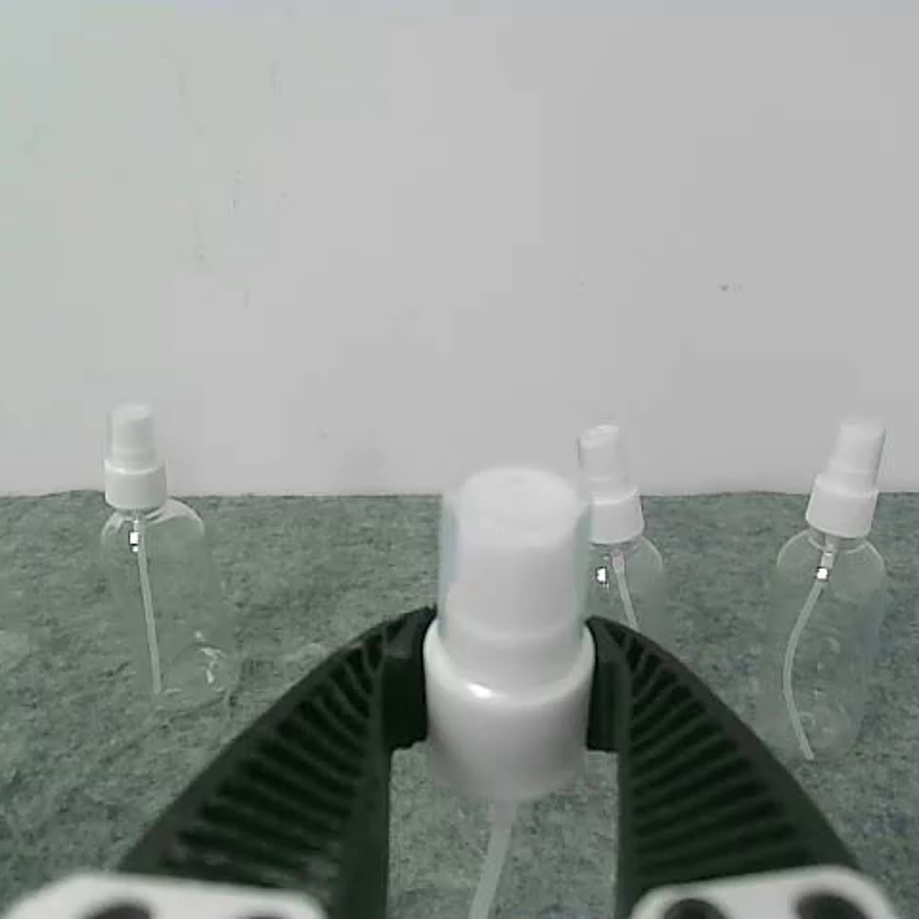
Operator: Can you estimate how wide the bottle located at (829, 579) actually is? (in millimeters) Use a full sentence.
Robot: From the image, the width of the bottle located at (829, 579) is estimated at 36mm.
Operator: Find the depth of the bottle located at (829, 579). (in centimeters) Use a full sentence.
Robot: Relative to the camera, the bottle located at (829, 579) sits at a depth of 28.5cm.
